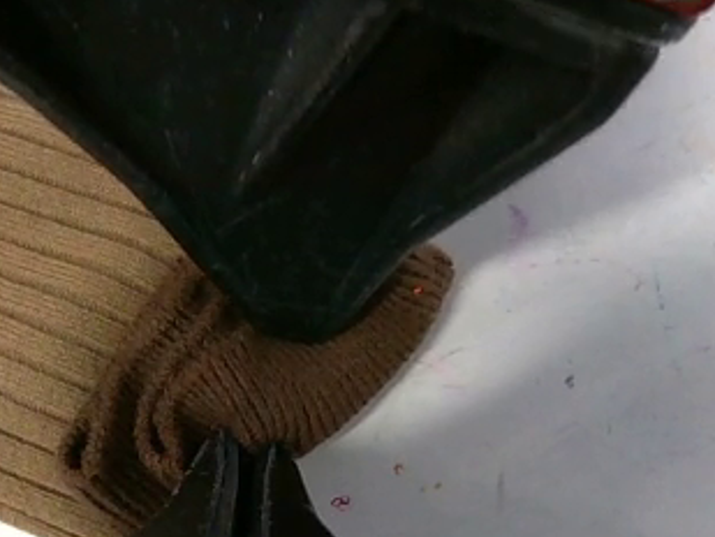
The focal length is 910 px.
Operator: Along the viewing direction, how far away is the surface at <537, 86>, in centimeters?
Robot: 9.0
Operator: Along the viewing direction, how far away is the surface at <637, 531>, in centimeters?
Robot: 15.4
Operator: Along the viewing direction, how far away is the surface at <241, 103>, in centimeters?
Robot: 10.1
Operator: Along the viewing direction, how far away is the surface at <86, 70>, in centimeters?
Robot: 9.6
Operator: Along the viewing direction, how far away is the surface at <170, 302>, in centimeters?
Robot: 14.8
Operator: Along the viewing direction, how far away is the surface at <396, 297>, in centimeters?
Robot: 15.1
